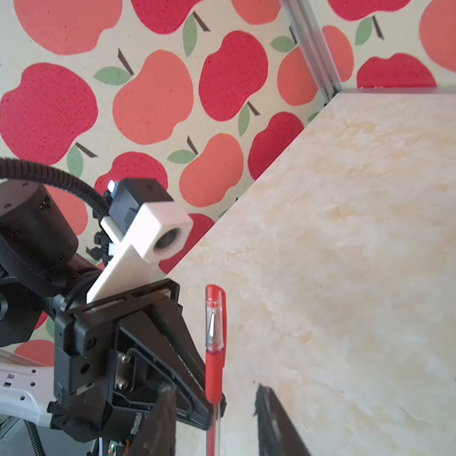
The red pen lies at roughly 16.6 cm from the camera.
